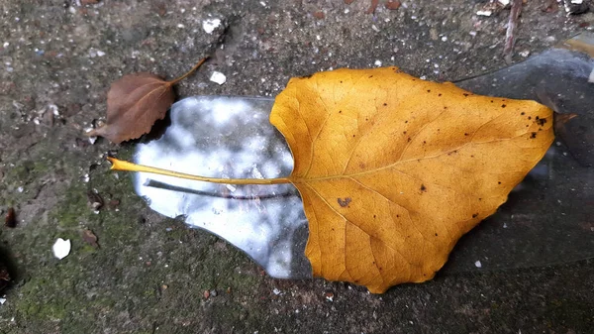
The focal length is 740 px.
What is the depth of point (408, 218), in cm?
21.8
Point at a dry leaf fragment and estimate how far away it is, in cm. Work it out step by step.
Position in the image: (401, 168)
Edges: (296, 186), (551, 139)
Size in the image = sqrt((551 - 296)**2 + (186 - 139)**2) = 259 px
Real size ~ 7.7 cm
Distance = focal length * real size / size in the image = 740 * 7.7 / 259 = 22.0 cm
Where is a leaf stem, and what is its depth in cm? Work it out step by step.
Position in the image: (190, 176)
Edges: (111, 167), (289, 182)
Size in the image = sqrt((289 - 111)**2 + (182 - 167)**2) = 179 px
Real size ~ 5.6 cm
Distance = focal length * real size / size in the image = 740 * 5.6 / 179 = 23.2 cm
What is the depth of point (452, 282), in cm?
23.1
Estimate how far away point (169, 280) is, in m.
0.233
